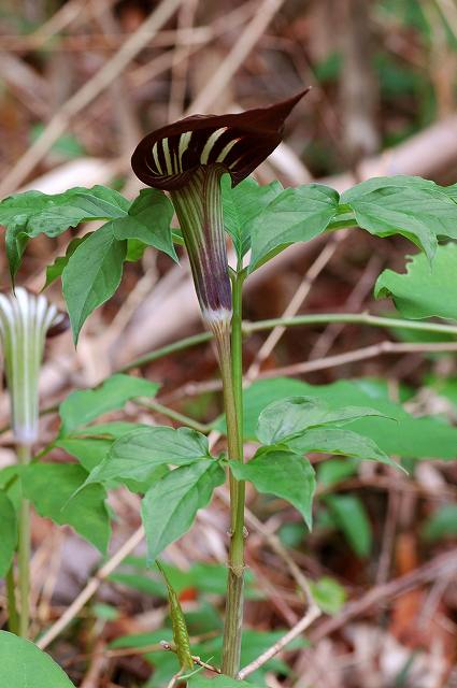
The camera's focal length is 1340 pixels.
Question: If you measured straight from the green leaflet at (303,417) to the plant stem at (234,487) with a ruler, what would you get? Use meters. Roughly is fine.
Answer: 0.06 m

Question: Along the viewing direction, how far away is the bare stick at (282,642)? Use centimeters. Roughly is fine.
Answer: 86 cm

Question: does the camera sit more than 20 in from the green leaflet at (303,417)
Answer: yes

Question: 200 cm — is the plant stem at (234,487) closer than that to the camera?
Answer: yes

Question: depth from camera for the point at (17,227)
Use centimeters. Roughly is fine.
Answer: 70 cm

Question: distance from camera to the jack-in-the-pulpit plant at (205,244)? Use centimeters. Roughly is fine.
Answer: 71 cm

